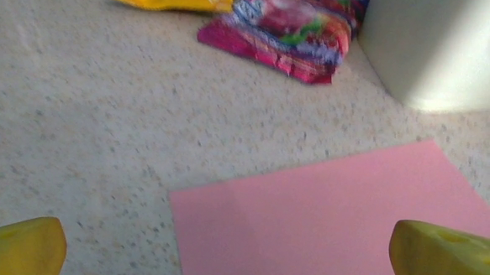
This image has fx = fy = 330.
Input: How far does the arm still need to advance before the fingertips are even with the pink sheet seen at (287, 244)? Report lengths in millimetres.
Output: 66 millimeters.
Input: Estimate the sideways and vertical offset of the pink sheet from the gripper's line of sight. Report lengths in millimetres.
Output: 35 millimeters to the right, then 77 millimeters down.
